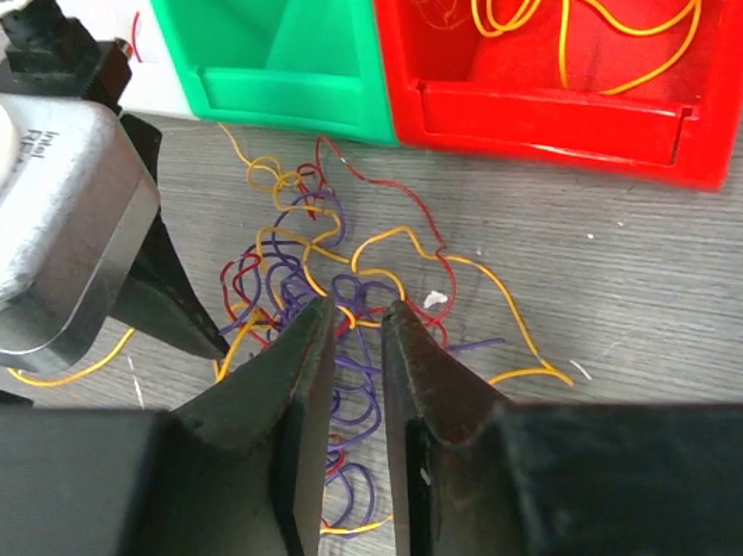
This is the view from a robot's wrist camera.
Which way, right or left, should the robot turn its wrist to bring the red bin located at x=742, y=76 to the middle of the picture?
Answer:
Right
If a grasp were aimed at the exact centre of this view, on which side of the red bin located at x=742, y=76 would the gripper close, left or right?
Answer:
Left
